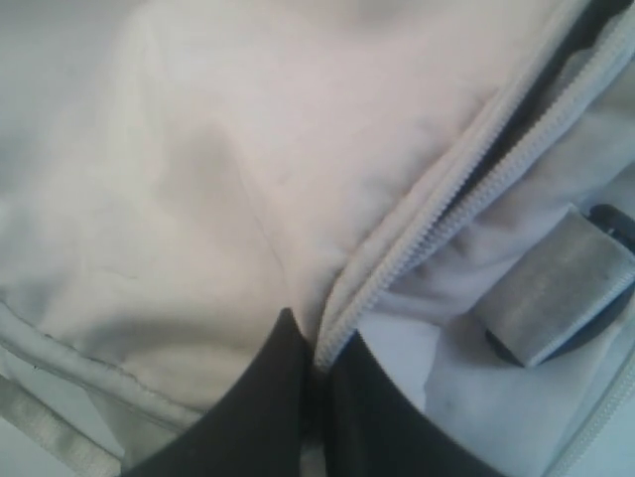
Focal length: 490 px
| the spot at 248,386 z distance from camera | 8.2 cm |
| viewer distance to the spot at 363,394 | 8.1 cm |
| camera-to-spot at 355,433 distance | 6.9 cm |
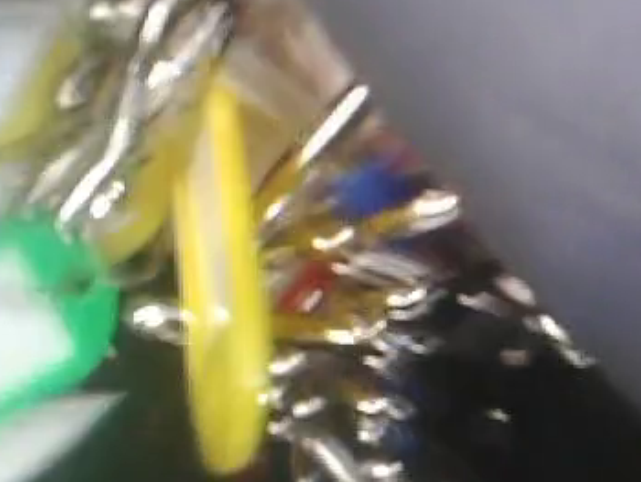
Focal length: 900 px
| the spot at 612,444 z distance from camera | 8.7 cm |
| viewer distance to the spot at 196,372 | 9.4 cm |
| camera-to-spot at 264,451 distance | 9.8 cm |
